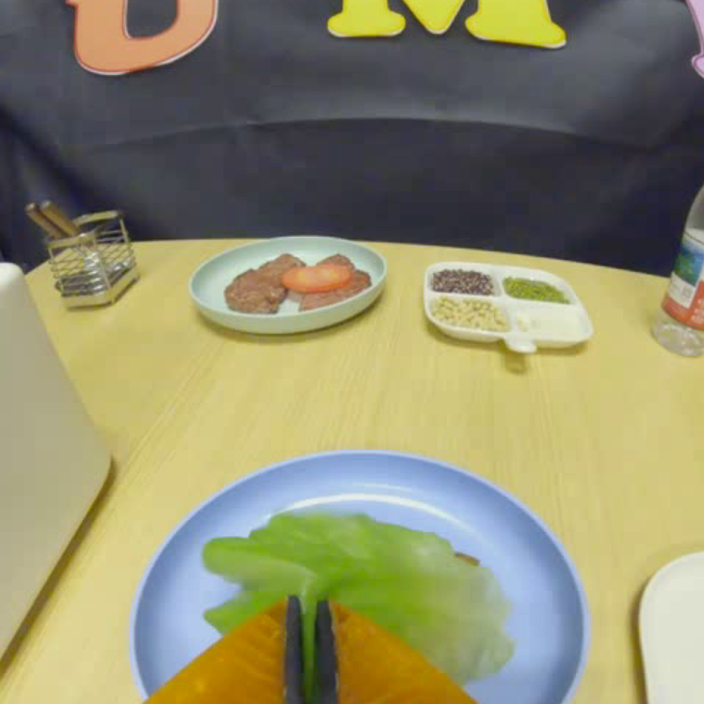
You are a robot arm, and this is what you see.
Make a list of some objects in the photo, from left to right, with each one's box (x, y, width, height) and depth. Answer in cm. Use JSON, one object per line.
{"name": "metal wire basket", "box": [47, 212, 91, 95], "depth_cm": 46.6}
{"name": "light green plate", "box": [188, 235, 199, 99], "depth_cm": 49.9}
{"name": "brown meat patty", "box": [225, 253, 79, 62], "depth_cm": 48.5}
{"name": "tomato slice", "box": [281, 263, 70, 31], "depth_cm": 47.6}
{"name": "white divided tray", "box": [422, 262, 172, 91], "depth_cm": 40.6}

